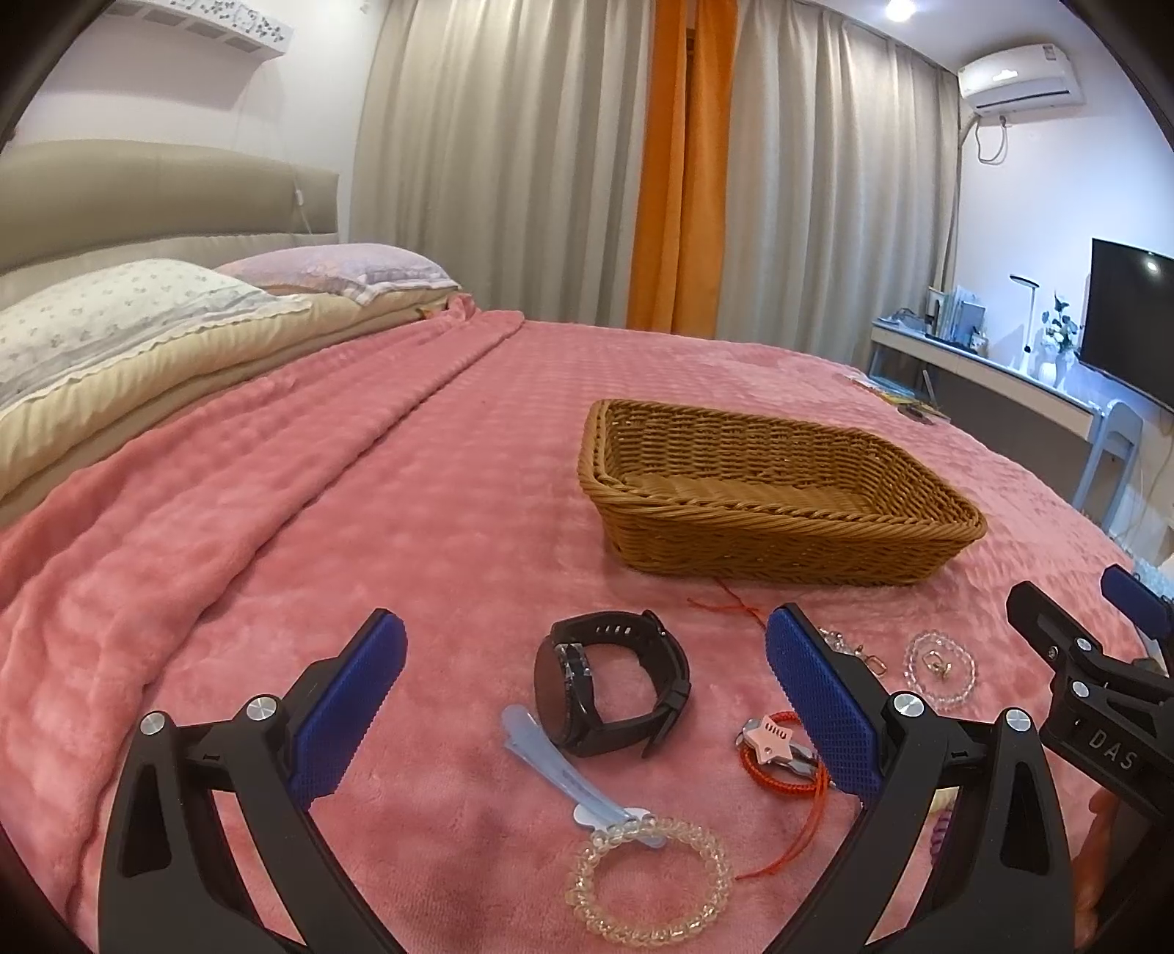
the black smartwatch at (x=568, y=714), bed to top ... 3.6 centimetres.
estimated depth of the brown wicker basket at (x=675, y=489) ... 35.5 centimetres.
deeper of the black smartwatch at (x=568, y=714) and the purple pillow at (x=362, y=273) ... The purple pillow.
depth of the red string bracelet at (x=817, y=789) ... 13.1 centimetres.
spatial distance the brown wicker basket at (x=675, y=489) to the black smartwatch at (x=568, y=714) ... 23.7 centimetres.
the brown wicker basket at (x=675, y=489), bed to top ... 6.0 centimetres.
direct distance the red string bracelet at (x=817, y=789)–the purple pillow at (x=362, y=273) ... 97.6 centimetres.
